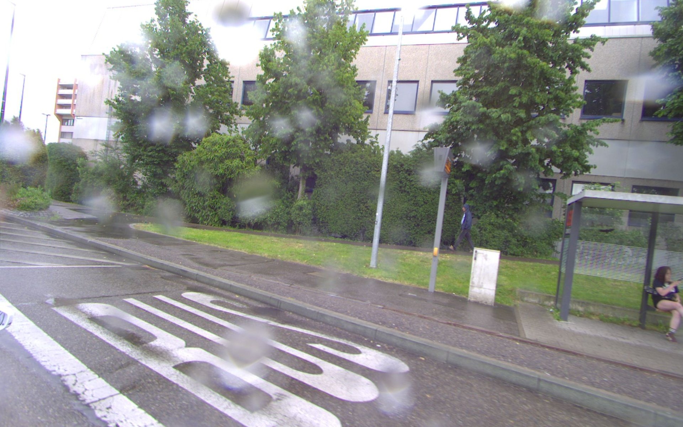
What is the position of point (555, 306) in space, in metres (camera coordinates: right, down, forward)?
(4.99, 1.89, 8.24)

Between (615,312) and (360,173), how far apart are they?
1010 centimetres

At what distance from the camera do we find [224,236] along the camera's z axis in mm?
13302

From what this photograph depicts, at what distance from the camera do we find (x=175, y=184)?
64.1ft

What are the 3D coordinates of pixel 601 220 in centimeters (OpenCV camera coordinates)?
(943, -11, 1280)

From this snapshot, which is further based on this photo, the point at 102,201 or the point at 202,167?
the point at 102,201

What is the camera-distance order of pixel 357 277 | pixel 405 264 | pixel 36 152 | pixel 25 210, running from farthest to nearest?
pixel 36 152 > pixel 25 210 > pixel 405 264 > pixel 357 277

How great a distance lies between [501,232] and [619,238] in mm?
3749

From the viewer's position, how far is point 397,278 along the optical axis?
9.42 m

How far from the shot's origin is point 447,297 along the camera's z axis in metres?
8.02

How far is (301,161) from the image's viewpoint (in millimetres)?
16790

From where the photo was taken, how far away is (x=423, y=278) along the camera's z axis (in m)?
9.56

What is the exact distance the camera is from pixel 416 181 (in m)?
14.7

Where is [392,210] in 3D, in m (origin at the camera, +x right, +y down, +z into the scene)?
(2.09, -0.50, 14.92)

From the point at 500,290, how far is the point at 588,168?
8202 millimetres

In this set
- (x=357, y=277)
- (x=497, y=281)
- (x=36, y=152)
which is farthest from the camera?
(x=36, y=152)

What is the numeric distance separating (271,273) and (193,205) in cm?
1155

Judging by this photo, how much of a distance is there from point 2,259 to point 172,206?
1239 cm

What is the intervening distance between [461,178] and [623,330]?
873 cm

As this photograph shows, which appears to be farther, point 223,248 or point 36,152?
point 36,152

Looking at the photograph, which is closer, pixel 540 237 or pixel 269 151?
pixel 540 237

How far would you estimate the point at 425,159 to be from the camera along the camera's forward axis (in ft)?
49.0

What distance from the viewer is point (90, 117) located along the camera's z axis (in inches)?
1061
